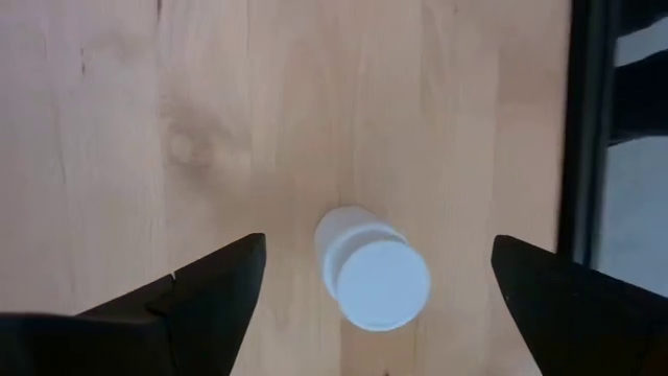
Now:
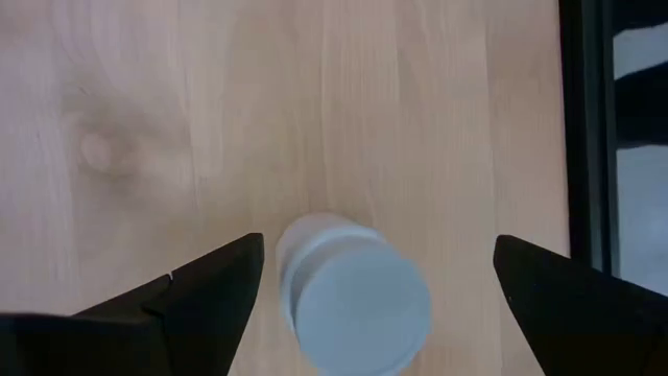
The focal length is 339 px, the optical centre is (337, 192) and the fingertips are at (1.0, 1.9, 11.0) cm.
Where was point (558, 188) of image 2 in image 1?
[551, 184]
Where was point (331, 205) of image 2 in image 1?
[358, 199]
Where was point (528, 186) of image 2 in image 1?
[524, 184]
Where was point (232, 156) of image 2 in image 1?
[282, 155]
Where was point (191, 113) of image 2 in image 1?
[252, 120]
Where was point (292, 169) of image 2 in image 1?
[328, 169]
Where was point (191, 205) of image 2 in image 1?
[250, 191]
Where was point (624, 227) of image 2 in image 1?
[608, 219]
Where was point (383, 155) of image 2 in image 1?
[402, 158]
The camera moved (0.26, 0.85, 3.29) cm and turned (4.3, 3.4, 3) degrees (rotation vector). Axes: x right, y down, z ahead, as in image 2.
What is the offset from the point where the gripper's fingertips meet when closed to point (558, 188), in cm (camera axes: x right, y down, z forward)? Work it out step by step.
In image 1: (551, 184)
Lens distortion: small
With the camera's turn undone = (551, 184) rotated by (-4.3, -3.4, -3) degrees = (524, 199)
Parallax in x = 524 − 558 = -34 px
Pixels from centre = 524 − 337 = 187 px
Depth = (focal length × move right − pixels from centre × move ahead) ÷ parallax = (339 × 0.26 − 187 × 3.29) ÷ (-34) = (88.14 − 615.23) ÷ (-34) = -527.09 ÷ (-34) = 15.5 cm
Right of the camera ≈ 10.3 cm
Down from the camera ≈ -0.2 cm
Offset = (right, down, depth) − fingertips = (10.3, -0.2, 15.5) − (1.0, 1.9, 11.0) = (9.3, -2.1, 4.5) cm
Between the fingers? no
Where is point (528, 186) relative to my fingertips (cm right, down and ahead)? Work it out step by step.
In image 1: (524, 184)
Lens distortion: small
With the camera's turn undone = (524, 184) rotated by (-4.3, -3.4, -3) degrees = (499, 200)
Parallax in x = 499 − 528 = -29 px
Pixels from centre = 499 − 337 = 162 px
Depth = (focal length × move right − pixels from centre × move ahead) ÷ parallax = (339 × 0.26 − 162 × 3.29) ÷ (-29) = (88.14 − 532.98) ÷ (-29) = -444.84 ÷ (-29) = 15.3 cm
Right of the camera = (x − centre x) × depth ÷ focal length = (528 − 337) × 15.3 ÷ 339 = 8.6 cm
Down from the camera = (y − centre y) × depth ÷ focal length = (186 − 192) × 15.3 ÷ 339 = -0.3 cm
Offset = (right, down, depth) − fingertips = (8.6, -0.3, 15.3) − (1.0, 1.9, 11.0) = (7.6, -2.2, 4.3) cm
Between the fingers? no
